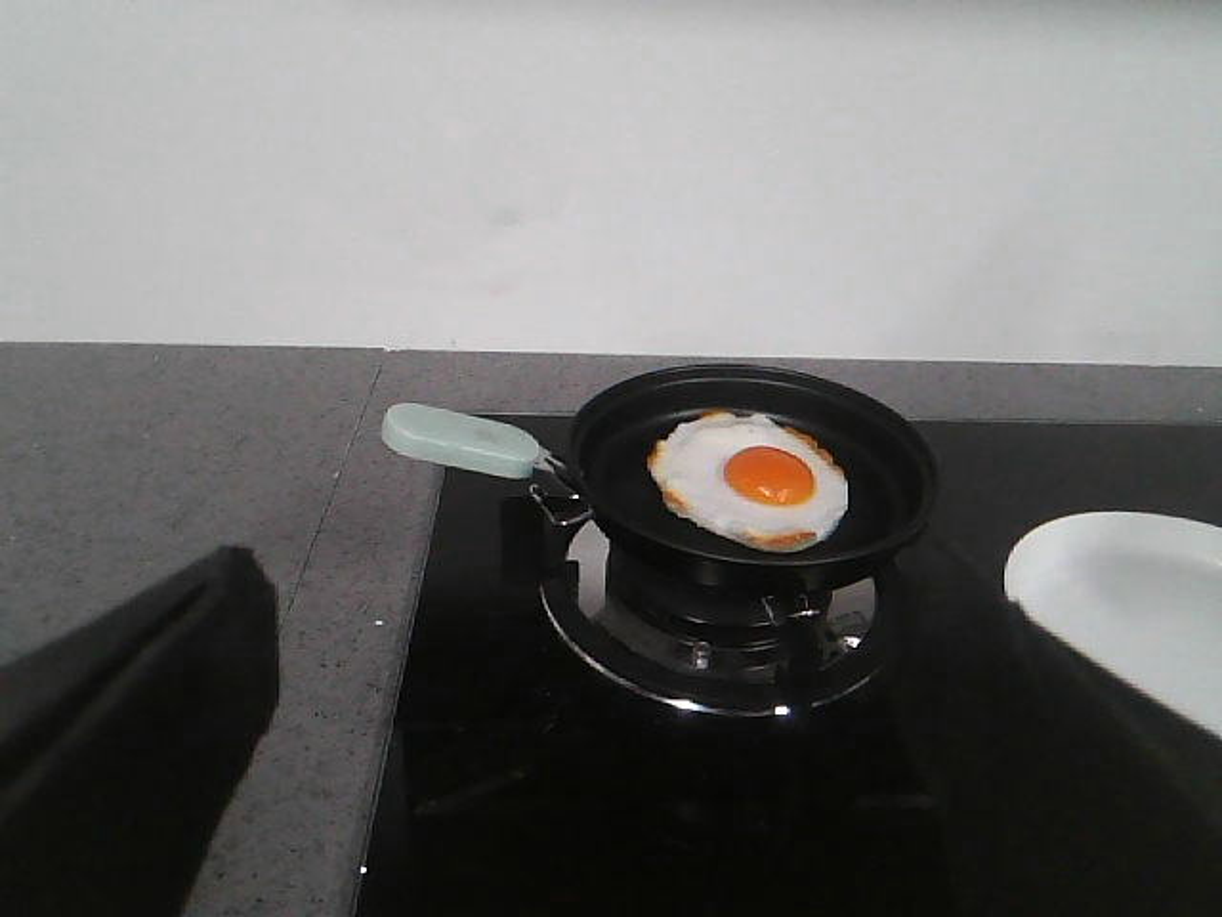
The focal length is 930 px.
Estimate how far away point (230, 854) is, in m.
0.338
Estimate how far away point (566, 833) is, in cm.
34.6
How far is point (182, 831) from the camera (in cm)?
7.9
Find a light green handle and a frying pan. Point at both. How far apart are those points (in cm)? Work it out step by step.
Light green handle: pixel (434, 434), depth ≈ 37.4 cm
Frying pan: pixel (884, 457), depth ≈ 44.7 cm
Offset in the image plane ≈ 20.2 cm
Depth offset = 44.7 − 37.4 = 7.3 cm
Straight-line distance = √(offset in the image plane² + depth offset²) = √(20.2² + 7.3²) = 21.5 cm
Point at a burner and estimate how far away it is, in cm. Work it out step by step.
Pixel: (684, 644)
Edge pixels: (542, 600), (883, 657)
Span in the image = √((883 − 542)² + (657 − 600)²) = 346 px
Real span ≈ 15.8 cm
Distance from the camera = focal length × real span ÷ span in the image = 930 × 15.8 ÷ 346 = 42.5 cm
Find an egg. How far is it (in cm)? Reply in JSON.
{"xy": [749, 478], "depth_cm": 42.0}
